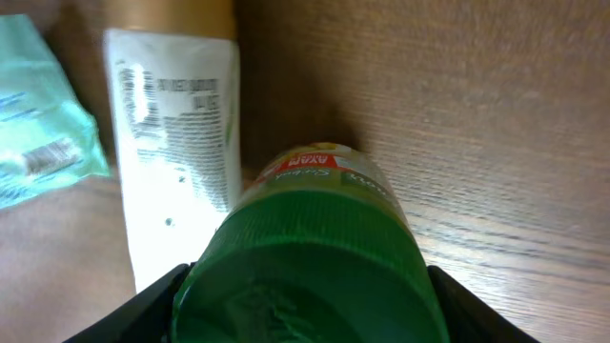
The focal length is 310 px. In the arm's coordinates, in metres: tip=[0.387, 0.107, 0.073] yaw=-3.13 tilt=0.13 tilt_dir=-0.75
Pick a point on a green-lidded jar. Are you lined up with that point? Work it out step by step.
Green-lidded jar: pixel (308, 275)
Going straight down, the gripper lands at: (317, 185)
Offset right in the picture ≈ 0.004 m
Offset up in the picture ≈ 0.020 m (measured in the arm's xy plane; from this camera angle, the point appears below the landing spot)
Picture right, in the arm's axes = (cos(yaw), sin(yaw)) = (cos(-3.13), sin(-3.13)) = (-1.000, -0.012)
Picture up, in the arm's axes = (-sin(yaw), cos(yaw)) = (0.012, -1.000)
Move = offset right × picture right + offset up × picture up = 0.004 × (-1.000, -0.012) + 0.020 × (0.012, -1.000) = (-0.004, -0.020) m
Goal = tip + move = (0.387, 0.107) + (-0.004, -0.020) = (0.383, 0.087) m
Distance to move = √((-0.004)² + (-0.020)²) = 0.02040 m
Lined up (within 0.02 m)? 0.02040 ≥ 0.02, so no
